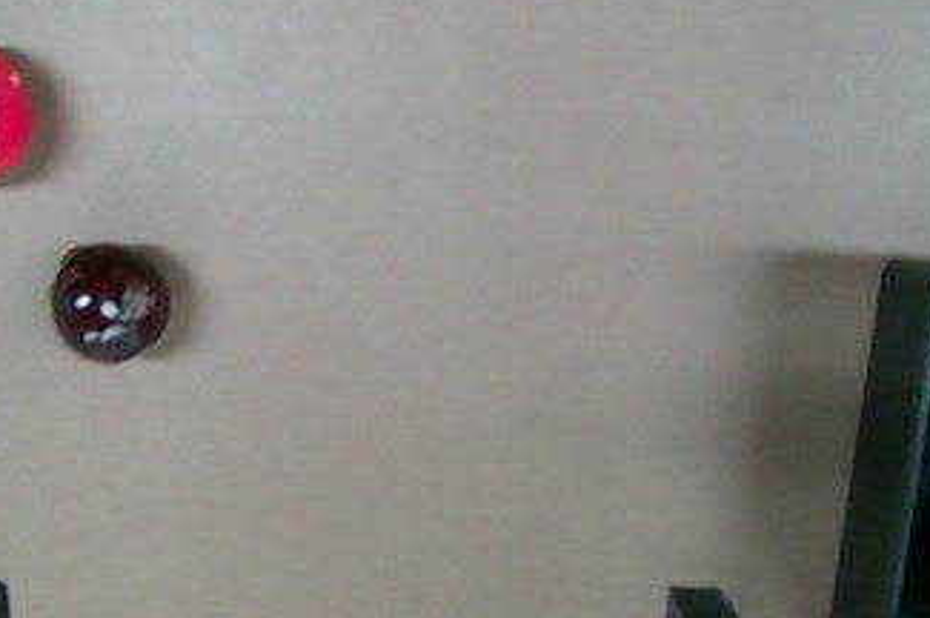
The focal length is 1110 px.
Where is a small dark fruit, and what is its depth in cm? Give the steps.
Location: (107, 296)
Endpoints: (110, 244), (110, 361)
Size in pixels = 361 - 244 = 117 px
True size ≈ 5.9 cm
Distance from the camera = focal length × true size / size in pixels = 1110 × 5.9 / 117 = 56.0 cm
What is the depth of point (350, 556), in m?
0.598
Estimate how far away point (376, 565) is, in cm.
59.7
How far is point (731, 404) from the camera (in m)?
0.567
